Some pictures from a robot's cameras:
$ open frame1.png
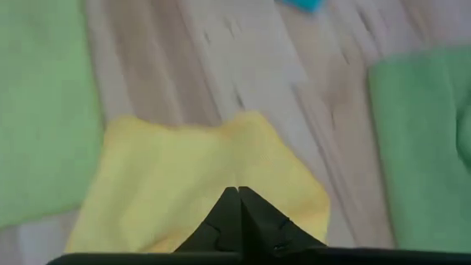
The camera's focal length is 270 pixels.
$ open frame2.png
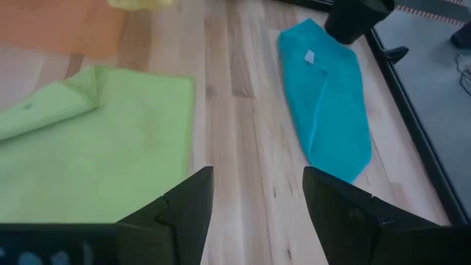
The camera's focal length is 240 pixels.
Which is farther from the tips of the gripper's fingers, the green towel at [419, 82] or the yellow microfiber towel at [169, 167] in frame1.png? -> The green towel
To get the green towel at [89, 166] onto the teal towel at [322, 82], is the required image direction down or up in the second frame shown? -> Up
